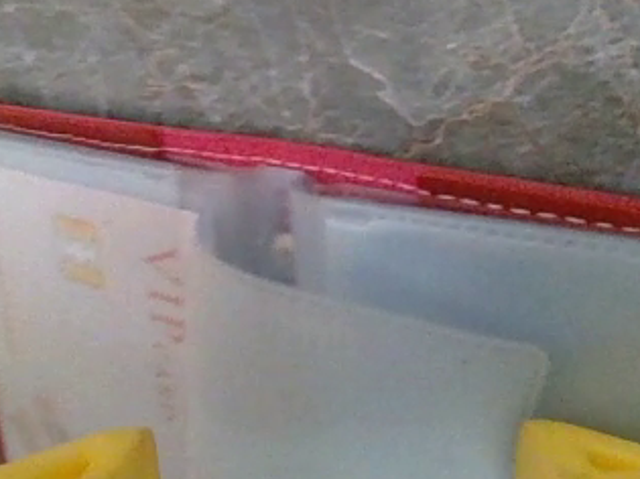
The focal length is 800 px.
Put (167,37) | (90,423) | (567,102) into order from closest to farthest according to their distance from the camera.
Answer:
(567,102)
(167,37)
(90,423)

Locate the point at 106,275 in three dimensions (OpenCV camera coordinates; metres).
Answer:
(-0.034, 0.006, 0.129)

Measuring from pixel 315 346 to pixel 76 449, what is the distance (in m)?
0.04

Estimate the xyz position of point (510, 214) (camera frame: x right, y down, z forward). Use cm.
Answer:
(2.2, -0.3, 9.0)

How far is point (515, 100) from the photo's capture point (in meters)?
0.09

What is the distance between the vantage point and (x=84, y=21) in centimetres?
12.4

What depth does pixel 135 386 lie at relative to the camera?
135mm

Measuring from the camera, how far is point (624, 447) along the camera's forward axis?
3.26 inches

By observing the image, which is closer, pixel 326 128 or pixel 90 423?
pixel 326 128

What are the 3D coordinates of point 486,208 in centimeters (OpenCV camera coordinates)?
(1.9, -0.4, 9.2)

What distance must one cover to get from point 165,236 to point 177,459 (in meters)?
0.04

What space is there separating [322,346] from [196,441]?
3.5 centimetres

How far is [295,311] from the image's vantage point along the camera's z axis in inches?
4.29

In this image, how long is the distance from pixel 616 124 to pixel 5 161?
100 millimetres

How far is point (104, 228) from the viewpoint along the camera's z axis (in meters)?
0.12

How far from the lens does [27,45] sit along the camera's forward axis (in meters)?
0.13

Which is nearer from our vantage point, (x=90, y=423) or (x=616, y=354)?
(x=616, y=354)

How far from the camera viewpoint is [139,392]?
135 millimetres

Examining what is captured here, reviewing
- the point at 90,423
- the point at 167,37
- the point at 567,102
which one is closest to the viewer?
the point at 567,102

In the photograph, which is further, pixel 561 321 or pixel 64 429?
pixel 64 429

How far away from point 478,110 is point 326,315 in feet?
0.11

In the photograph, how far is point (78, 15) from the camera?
12.4 cm

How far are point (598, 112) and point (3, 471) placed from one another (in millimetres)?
72
